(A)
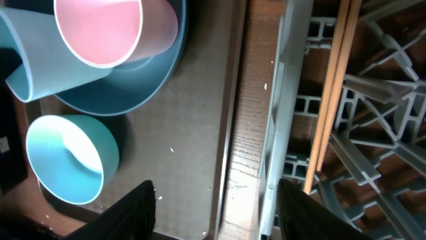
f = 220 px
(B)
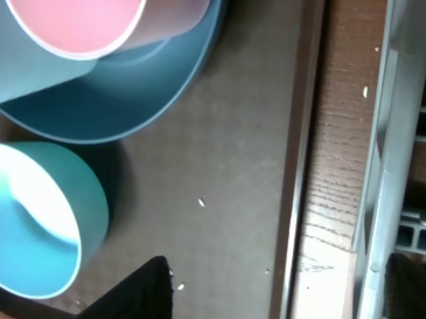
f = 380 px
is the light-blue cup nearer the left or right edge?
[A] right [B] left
[B] left
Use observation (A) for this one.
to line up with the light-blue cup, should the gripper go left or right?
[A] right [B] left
[B] left
